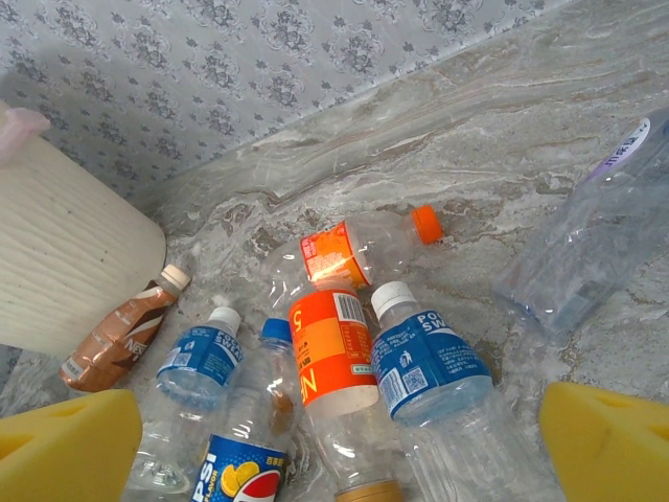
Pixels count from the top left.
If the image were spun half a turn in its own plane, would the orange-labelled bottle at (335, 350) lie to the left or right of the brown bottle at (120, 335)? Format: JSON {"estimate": "left"}
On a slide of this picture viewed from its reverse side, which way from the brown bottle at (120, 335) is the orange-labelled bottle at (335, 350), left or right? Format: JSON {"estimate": "left"}
